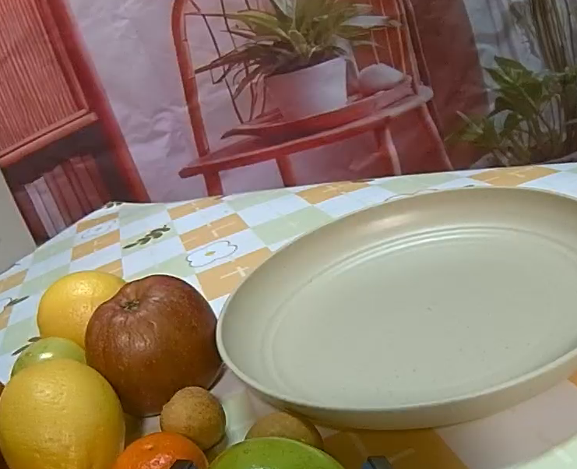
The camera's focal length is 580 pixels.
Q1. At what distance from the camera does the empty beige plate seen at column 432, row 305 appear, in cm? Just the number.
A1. 27.3

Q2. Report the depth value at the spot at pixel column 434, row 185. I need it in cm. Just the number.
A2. 44.9

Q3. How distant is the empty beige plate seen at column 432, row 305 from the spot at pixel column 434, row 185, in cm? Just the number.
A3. 19.7

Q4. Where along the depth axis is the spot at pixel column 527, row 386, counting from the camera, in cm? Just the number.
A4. 17.1

